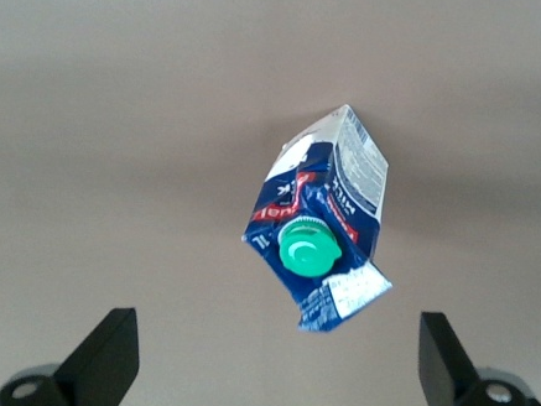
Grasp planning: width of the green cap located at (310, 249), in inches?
About 1.4 inches, judging by the image.
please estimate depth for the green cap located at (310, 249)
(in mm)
The depth is 270 millimeters.
